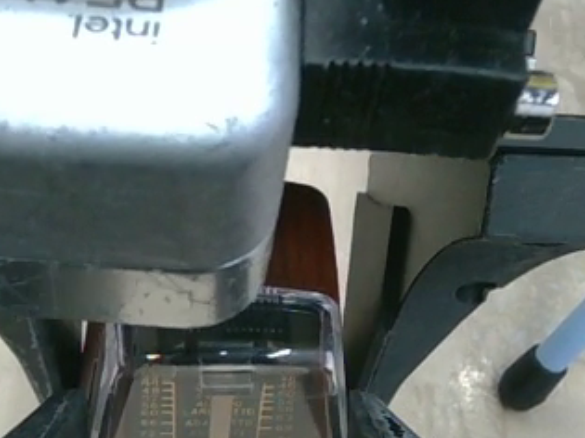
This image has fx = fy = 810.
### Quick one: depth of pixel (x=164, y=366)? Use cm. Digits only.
12.7

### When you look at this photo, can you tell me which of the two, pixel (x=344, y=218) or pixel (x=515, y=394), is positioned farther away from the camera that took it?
pixel (x=344, y=218)

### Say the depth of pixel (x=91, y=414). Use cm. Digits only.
13.0

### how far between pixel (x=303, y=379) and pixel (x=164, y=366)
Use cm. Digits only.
2.4

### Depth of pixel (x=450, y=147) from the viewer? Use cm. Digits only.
6.2

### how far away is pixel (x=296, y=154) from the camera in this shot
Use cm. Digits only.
40.8

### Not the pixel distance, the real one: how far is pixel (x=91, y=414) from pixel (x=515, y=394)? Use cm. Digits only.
24.3

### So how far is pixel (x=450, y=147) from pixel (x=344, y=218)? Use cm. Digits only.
32.7

